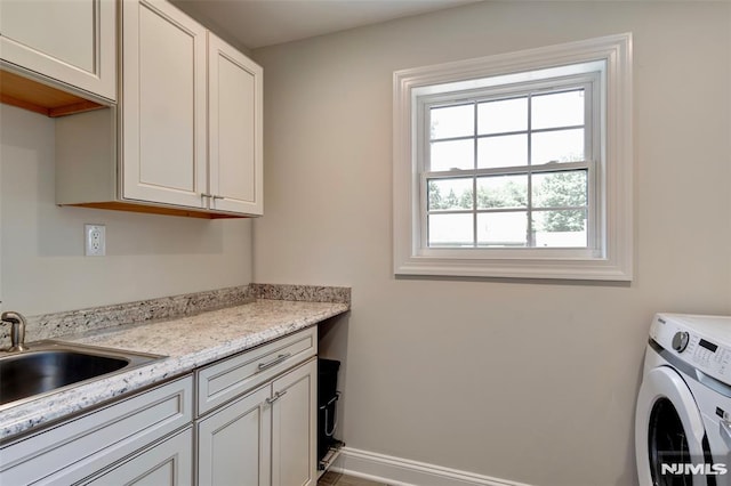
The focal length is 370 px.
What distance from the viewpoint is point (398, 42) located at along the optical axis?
6.60 ft

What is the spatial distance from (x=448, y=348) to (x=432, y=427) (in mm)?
431

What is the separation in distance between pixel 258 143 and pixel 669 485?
7.29 feet

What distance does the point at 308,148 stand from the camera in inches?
86.4

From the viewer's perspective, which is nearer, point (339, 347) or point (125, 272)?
point (125, 272)

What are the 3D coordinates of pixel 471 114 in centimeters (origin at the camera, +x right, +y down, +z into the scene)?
(58, -71, 201)

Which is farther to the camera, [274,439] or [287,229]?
[287,229]

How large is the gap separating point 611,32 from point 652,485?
6.13 feet

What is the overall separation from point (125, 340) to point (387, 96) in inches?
65.9

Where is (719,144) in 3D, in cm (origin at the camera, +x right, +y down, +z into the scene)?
(146, -41, 152)

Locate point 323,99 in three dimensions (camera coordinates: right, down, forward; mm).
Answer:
(-247, -849, 2168)

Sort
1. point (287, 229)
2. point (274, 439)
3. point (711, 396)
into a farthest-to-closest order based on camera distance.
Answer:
point (287, 229) → point (274, 439) → point (711, 396)

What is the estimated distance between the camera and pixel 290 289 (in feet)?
7.23

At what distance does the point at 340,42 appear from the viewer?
213cm

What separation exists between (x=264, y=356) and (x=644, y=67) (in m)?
2.03

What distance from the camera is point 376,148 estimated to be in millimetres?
2041

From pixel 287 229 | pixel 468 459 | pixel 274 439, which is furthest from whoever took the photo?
pixel 287 229

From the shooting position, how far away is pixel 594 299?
167 centimetres

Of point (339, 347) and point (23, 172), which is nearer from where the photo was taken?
point (23, 172)

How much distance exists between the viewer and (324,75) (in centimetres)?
217

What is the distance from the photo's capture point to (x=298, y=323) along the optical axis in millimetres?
1603

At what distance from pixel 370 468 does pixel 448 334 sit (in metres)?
0.88

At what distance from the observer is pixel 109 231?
1495mm
